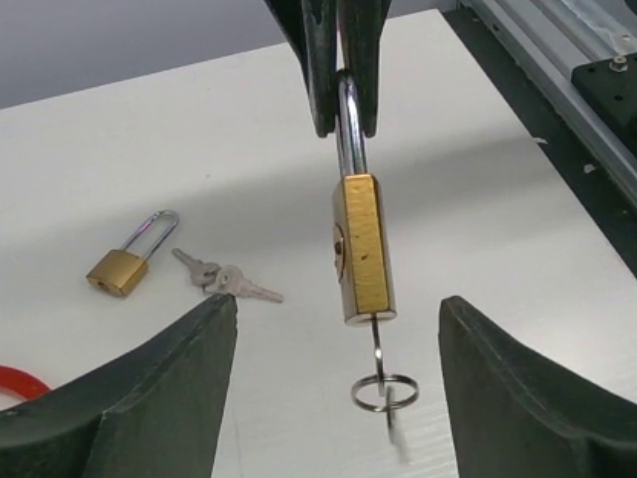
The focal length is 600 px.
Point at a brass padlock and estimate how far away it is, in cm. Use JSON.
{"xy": [117, 276], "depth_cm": 37.6}
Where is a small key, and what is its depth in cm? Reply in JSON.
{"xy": [231, 281], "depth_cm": 36.9}
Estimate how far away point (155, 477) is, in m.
0.089
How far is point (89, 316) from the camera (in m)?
0.371
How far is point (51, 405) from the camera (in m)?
0.082
